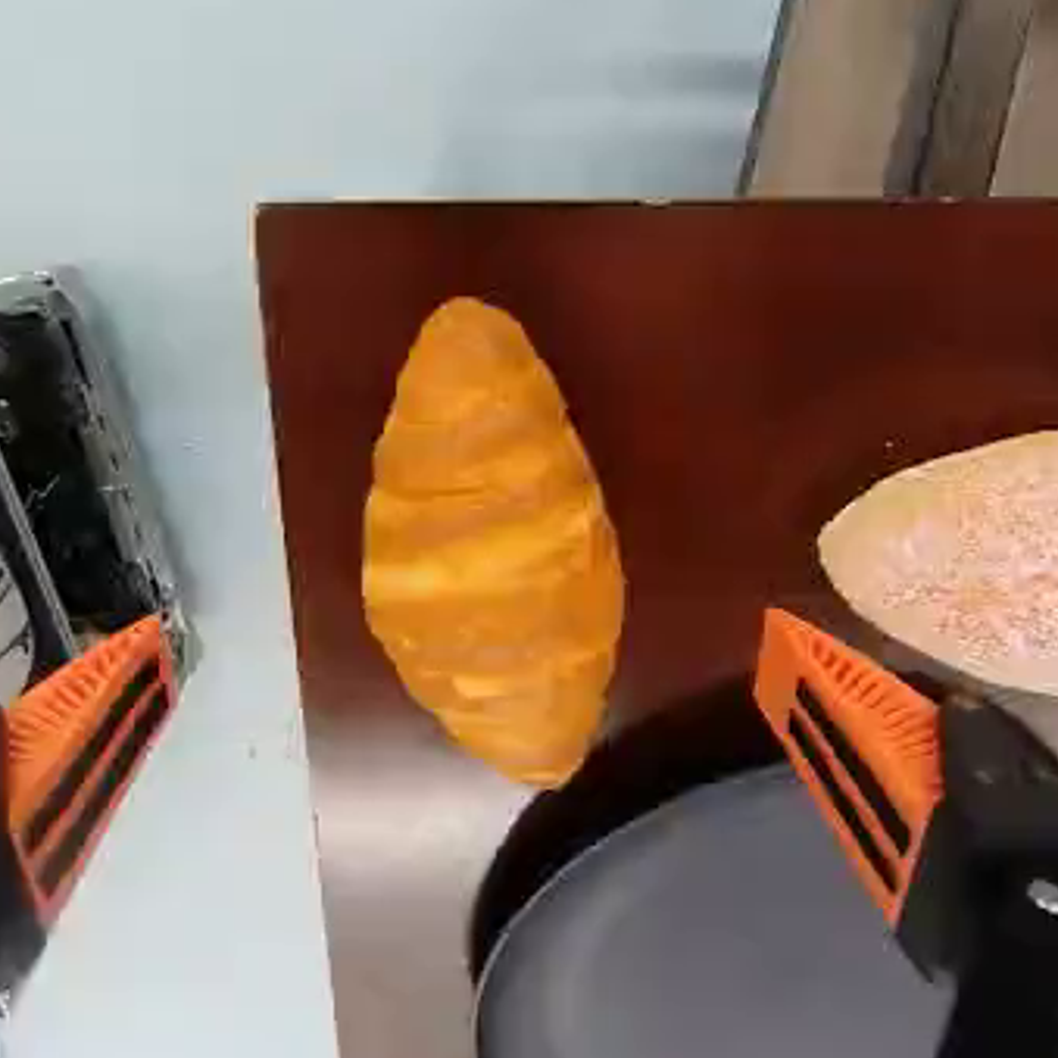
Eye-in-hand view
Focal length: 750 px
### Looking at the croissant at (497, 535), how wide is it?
About 63 mm.

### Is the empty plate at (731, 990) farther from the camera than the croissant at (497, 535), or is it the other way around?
The empty plate.

